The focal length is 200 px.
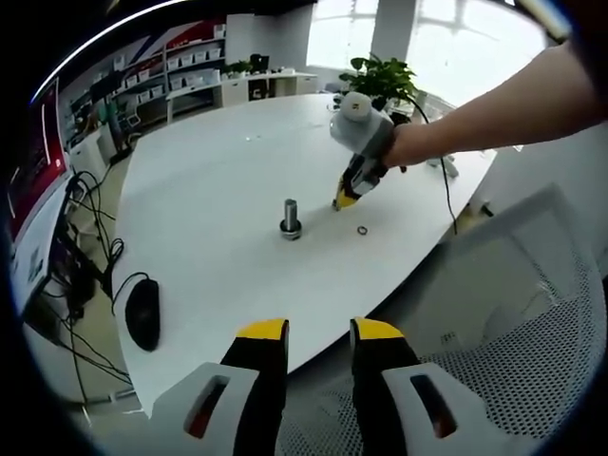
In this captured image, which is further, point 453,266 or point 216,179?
point 216,179

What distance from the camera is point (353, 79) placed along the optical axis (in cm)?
76.7

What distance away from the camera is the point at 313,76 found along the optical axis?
2.723m

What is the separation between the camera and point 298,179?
44.2 centimetres

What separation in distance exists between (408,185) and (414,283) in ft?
0.916

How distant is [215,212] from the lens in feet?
1.159

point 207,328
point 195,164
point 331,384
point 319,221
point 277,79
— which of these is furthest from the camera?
point 277,79

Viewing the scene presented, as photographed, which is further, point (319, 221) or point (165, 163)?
point (165, 163)

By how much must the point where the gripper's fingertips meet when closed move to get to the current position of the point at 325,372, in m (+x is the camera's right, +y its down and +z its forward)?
(0.013, 0.125, 0.080)

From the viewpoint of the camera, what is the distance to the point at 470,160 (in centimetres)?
75.4

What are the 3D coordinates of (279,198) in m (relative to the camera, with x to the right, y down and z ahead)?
(-0.074, -0.066, 0.393)

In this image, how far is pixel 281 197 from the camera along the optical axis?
0.395 m

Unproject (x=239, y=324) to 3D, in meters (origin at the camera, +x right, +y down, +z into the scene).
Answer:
(-0.100, 0.121, 0.227)

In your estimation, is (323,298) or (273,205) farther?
(273,205)

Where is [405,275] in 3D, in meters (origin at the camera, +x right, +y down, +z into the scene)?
(0.143, 0.071, 0.298)

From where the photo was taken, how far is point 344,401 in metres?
0.178

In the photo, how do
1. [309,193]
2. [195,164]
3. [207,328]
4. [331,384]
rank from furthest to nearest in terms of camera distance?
1. [195,164]
2. [309,193]
3. [207,328]
4. [331,384]

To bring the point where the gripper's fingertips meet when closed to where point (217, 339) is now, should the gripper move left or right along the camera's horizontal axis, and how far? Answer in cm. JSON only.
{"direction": "left", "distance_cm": 12.6}

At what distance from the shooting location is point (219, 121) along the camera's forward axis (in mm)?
723

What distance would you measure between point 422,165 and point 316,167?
0.367m

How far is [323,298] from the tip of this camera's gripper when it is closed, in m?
0.147

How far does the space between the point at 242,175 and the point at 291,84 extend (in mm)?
3370

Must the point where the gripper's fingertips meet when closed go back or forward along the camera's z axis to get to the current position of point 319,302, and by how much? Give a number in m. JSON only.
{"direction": "forward", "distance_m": 0.136}

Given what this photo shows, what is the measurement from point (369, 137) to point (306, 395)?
12.98 inches

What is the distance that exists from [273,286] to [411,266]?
227 mm

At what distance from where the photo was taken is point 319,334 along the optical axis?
0.757ft

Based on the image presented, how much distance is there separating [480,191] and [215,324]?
256.9 centimetres
